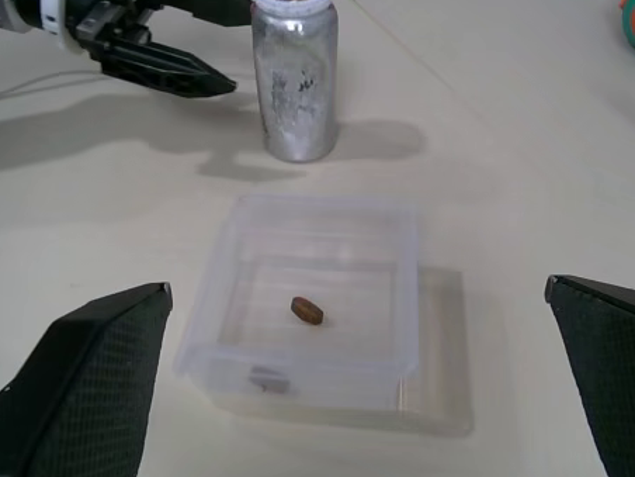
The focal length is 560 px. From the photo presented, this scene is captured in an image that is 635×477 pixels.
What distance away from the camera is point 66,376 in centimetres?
6.5

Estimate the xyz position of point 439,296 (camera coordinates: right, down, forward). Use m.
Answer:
(0.069, 0.033, 0.311)

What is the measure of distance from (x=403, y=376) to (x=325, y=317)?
0.183 ft

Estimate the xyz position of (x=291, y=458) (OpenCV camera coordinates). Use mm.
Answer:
(-12, 100, 250)

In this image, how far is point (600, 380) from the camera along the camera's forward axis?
0.085 meters

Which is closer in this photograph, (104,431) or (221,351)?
(104,431)

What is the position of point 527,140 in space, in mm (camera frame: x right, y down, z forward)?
(159, -74, 420)

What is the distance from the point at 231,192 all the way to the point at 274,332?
0.124m

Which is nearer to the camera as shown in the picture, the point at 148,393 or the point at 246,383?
the point at 148,393

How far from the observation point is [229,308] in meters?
0.311

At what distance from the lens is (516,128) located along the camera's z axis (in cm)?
42.9

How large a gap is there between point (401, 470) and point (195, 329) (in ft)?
0.410

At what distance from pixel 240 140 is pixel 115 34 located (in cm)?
12.3

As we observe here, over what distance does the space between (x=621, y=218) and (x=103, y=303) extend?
1.169ft

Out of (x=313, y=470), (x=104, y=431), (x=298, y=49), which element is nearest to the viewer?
(x=104, y=431)

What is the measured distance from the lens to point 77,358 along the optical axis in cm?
6.8

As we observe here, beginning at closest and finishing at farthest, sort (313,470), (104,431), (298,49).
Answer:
1. (104,431)
2. (313,470)
3. (298,49)

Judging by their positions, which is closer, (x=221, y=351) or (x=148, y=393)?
(x=148, y=393)

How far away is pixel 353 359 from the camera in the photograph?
28.5 centimetres

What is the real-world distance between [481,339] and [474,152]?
0.168m

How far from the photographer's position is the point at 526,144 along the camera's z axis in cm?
41.5

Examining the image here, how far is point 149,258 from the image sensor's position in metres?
0.339

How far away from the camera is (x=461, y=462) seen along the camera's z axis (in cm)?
24.5
